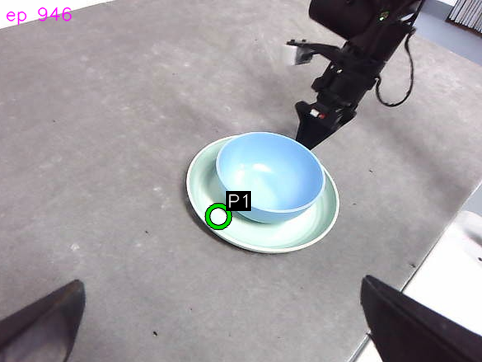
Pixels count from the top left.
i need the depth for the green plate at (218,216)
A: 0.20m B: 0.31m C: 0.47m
C
